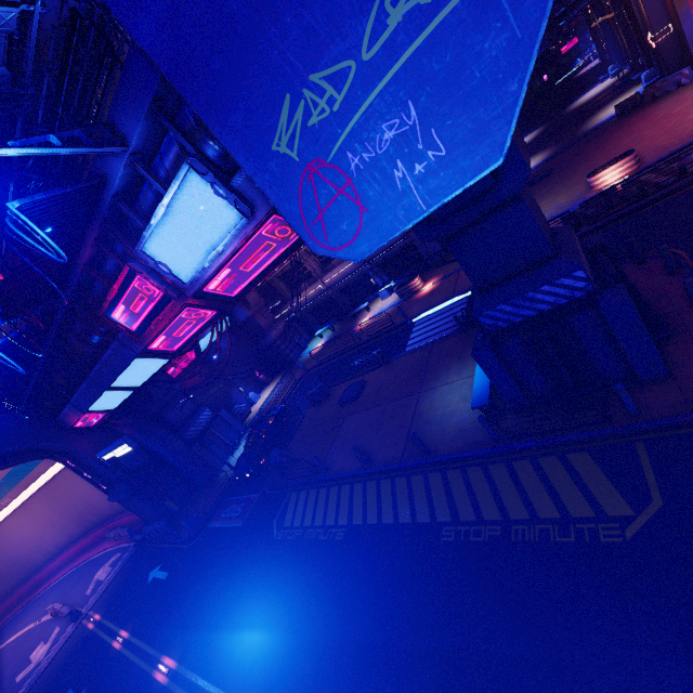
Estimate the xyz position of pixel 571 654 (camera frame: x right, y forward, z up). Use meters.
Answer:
(4.18, 6.44, -5.73)

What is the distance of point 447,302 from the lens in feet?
70.6

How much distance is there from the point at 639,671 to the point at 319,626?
8000 millimetres

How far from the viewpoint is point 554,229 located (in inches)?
399

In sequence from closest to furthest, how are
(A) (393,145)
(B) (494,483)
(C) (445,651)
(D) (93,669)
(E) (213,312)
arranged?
1. (A) (393,145)
2. (C) (445,651)
3. (B) (494,483)
4. (E) (213,312)
5. (D) (93,669)

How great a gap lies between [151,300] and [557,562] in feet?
41.4

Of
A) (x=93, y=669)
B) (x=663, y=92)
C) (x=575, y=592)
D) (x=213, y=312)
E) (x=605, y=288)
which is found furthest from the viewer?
(x=663, y=92)

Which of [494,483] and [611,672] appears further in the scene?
[494,483]

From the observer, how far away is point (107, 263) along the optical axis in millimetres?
11242

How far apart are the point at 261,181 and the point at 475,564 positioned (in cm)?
1031

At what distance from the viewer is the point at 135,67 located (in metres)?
6.51

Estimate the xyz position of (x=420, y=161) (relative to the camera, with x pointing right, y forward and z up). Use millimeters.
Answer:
(1224, 5719, 3047)

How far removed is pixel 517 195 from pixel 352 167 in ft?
15.0

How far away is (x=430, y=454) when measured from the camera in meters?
12.5

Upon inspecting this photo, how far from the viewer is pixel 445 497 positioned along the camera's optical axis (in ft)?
35.9

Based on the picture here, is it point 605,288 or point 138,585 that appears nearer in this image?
point 605,288

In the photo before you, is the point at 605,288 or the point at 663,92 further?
the point at 663,92

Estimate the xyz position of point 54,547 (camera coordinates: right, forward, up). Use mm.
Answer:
(-30424, 36125, -20941)

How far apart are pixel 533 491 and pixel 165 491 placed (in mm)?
25378

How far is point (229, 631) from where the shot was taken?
42.4 feet

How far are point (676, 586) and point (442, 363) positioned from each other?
434 inches

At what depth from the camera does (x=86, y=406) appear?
19.2m

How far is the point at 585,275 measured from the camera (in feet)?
28.3
